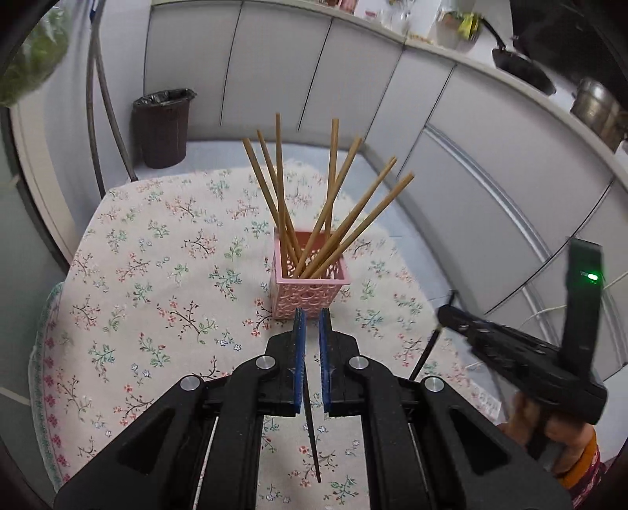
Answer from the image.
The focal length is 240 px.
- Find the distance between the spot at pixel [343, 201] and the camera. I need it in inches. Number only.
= 20.1
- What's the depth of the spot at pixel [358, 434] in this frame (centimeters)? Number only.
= 23.3
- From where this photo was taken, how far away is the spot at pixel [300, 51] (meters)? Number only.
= 0.791
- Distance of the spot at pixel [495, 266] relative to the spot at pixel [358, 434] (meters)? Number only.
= 0.690
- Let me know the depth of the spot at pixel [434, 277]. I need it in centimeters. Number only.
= 84.4
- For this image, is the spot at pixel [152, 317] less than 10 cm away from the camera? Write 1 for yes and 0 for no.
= 0
